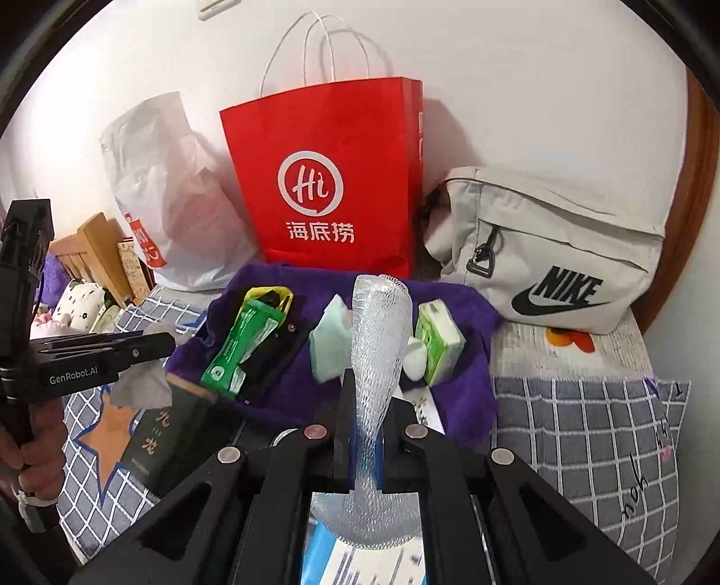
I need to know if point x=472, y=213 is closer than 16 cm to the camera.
No.
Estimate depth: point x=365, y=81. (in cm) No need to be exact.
20 cm from the camera.
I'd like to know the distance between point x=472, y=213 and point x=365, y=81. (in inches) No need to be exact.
I get 7 in.
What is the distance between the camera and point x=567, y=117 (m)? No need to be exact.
0.24 m.
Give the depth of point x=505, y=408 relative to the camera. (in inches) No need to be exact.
Its depth is about 10 in.
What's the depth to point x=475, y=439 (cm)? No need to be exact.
20 cm from the camera.
